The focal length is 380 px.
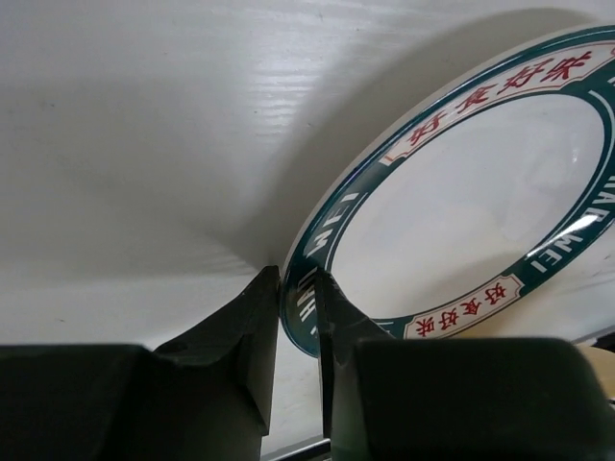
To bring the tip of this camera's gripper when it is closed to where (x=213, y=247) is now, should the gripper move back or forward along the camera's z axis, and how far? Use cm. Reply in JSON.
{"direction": "back", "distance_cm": 2.2}

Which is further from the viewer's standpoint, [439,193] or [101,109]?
[439,193]

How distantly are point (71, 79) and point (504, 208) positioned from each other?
0.172 meters

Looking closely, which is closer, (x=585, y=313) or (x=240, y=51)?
(x=240, y=51)

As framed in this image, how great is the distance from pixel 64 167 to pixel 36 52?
27 mm

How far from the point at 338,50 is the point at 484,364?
81 millimetres

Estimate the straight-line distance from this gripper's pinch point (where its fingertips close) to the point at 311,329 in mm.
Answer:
36

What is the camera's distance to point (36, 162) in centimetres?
8.6

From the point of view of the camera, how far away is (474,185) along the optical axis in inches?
6.01

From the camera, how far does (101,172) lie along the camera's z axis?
93 millimetres

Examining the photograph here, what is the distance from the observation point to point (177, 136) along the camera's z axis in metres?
0.093

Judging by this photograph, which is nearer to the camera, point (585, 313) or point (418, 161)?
point (418, 161)

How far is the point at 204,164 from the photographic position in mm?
102

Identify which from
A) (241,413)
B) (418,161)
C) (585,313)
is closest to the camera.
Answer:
(241,413)

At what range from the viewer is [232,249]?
131 millimetres

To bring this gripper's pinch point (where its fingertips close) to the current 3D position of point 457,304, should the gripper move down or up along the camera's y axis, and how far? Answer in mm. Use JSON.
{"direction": "down", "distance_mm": 26}

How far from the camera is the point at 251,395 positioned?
7.6cm

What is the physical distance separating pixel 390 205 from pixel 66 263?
0.357 feet

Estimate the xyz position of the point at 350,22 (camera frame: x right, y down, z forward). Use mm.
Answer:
(9, -50, 87)

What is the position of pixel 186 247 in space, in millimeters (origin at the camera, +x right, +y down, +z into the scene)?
(-40, 4, 123)

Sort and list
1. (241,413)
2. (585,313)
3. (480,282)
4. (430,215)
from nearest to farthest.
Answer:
(241,413)
(430,215)
(480,282)
(585,313)

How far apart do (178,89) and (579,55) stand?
0.384 feet

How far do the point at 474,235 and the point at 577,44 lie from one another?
94 millimetres

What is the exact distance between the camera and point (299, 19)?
83 millimetres

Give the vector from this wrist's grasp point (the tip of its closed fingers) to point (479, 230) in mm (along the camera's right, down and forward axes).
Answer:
(88, -19, 32)

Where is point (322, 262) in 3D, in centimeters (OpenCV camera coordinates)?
(0.5, 1.1, 14.8)

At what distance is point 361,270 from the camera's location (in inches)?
6.63
